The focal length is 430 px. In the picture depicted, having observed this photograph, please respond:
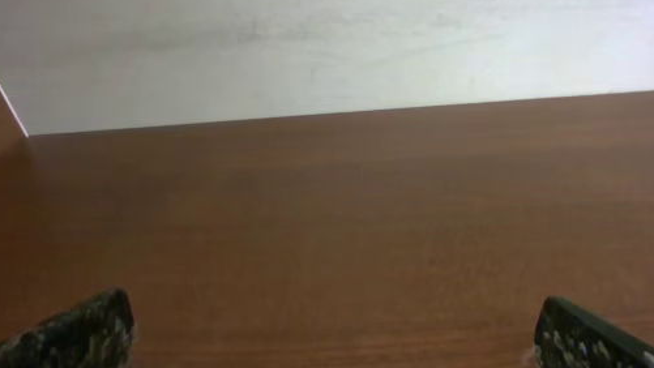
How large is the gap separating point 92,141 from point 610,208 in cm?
67.0

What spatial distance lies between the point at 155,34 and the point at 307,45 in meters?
0.21

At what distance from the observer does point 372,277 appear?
1.107 ft

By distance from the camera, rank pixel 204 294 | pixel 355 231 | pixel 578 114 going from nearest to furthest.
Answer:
pixel 204 294 → pixel 355 231 → pixel 578 114

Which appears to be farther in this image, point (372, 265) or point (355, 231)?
point (355, 231)

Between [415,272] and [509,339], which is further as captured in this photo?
[415,272]

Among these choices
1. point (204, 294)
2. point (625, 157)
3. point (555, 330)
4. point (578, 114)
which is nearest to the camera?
point (555, 330)

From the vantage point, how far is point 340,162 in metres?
0.50

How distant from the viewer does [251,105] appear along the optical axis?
0.63 meters

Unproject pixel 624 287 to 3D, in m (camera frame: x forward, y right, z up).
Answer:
(0.294, 0.212, -0.074)

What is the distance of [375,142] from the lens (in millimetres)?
526

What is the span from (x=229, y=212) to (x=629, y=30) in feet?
1.80

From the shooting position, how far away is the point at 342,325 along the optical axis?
0.30 metres

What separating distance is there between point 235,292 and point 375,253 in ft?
0.39

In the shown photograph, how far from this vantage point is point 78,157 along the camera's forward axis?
603mm

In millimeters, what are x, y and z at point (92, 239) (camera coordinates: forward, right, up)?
(431, -233, -55)

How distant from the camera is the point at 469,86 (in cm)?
58.6

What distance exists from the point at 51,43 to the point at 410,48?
51.0cm

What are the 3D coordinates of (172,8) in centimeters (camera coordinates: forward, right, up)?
(56.4, -20.7, 23.6)

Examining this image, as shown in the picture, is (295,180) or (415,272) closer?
(415,272)

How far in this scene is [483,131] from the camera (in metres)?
0.52

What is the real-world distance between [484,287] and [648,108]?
391mm

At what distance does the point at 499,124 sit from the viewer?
20.70 inches
